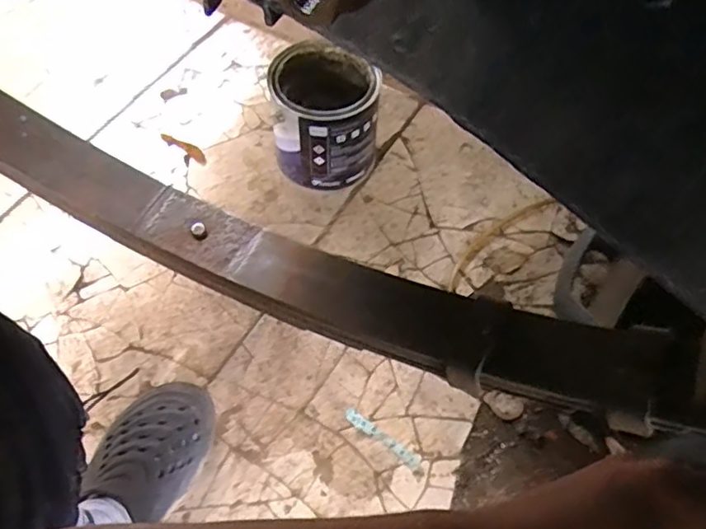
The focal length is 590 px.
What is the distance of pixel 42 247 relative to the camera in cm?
77.0

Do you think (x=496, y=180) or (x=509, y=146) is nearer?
(x=509, y=146)

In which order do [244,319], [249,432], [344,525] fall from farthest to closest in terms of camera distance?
[244,319] > [249,432] > [344,525]

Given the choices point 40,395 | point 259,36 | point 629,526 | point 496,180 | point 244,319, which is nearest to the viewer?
point 629,526

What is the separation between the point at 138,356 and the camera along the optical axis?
72.2 centimetres

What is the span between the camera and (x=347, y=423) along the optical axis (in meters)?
0.69

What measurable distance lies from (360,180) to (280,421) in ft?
1.17

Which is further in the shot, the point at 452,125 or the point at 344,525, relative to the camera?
the point at 452,125

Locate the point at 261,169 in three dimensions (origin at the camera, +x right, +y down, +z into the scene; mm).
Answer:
(-132, -138, 858)

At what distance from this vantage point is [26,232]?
77.7cm

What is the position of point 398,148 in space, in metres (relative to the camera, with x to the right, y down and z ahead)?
(0.068, -0.173, 0.886)

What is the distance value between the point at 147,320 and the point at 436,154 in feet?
1.53

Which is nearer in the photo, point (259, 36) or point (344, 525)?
point (344, 525)

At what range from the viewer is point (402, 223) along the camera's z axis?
82.6 centimetres

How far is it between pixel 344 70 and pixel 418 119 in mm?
150

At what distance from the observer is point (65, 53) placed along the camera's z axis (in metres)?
0.93

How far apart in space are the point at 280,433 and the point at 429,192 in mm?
392

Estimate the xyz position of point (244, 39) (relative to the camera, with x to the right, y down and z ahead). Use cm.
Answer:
(-17.5, -36.4, 95.5)

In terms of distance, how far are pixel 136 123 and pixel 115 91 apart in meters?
0.08

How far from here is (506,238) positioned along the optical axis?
0.81 metres

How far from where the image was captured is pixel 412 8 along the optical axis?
0.23 meters

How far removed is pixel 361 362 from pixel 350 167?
26.7cm

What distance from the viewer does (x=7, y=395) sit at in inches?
13.60
